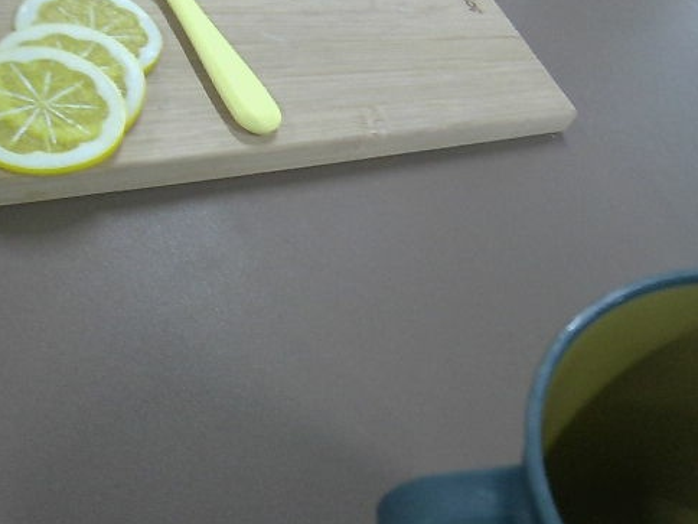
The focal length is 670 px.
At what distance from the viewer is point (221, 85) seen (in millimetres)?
292

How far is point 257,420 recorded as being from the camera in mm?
238

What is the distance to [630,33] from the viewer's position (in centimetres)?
50.8

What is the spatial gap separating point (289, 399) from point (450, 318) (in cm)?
8.6

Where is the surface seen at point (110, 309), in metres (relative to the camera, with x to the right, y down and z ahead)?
(-0.086, 0.017, 0.242)

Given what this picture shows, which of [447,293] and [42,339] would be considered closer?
[42,339]

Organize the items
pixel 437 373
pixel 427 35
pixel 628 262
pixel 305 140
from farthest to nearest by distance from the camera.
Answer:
pixel 427 35 > pixel 628 262 > pixel 305 140 > pixel 437 373

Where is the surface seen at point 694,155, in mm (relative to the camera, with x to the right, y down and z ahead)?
(229, -71, 442)

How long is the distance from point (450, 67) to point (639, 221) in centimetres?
13.9

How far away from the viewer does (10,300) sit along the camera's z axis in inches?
9.09

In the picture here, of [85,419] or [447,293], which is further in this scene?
[447,293]

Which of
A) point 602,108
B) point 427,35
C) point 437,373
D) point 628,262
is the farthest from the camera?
point 602,108

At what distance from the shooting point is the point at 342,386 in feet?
0.844

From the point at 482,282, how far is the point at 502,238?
0.033 meters

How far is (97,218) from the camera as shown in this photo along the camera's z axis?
0.260m

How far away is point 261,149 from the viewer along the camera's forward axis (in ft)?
0.945

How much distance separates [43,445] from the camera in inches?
8.25

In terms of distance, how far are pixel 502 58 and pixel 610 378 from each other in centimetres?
28.2

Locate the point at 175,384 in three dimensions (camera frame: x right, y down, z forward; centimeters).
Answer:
(-6.1, 4.3, 23.5)

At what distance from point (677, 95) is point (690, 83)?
0.030m

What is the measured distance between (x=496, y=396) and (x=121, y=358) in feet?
0.491

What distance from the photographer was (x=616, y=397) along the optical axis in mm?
163

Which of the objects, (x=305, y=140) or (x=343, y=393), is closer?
(x=343, y=393)
